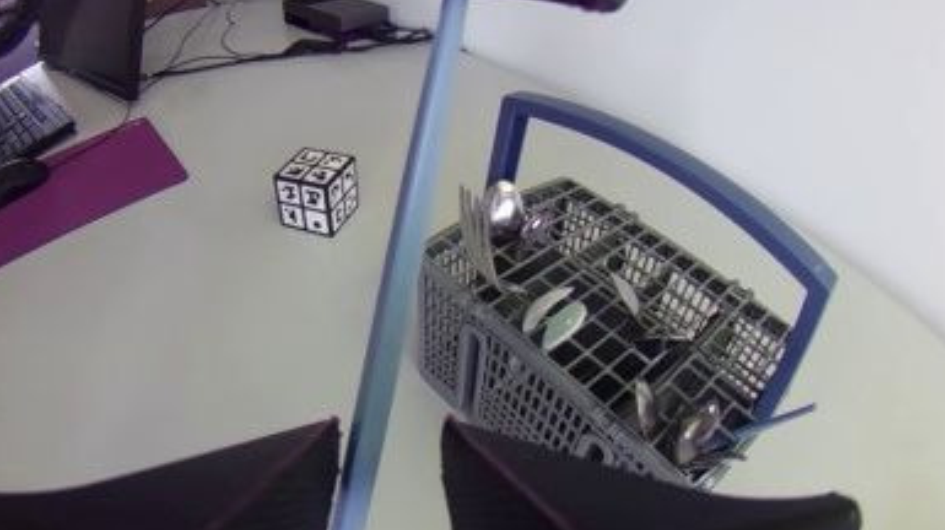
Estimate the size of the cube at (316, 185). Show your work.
Real size ≈ 8.3 cm
Edges: (316, 150), (316, 234)
Size in the image = 234 - 150 = 84 px
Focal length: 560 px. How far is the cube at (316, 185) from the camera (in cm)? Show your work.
Depth = focal length × real size / size in the image = 560 × 8.3 / 84 = 55.3 cm
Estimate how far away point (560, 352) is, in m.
0.28
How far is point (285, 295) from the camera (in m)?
0.49
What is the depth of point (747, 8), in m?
0.50
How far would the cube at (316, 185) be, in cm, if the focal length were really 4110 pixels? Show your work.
Depth = focal length × real size / size in the image = 4110 × 8.3 / 84 = 406.1 cm
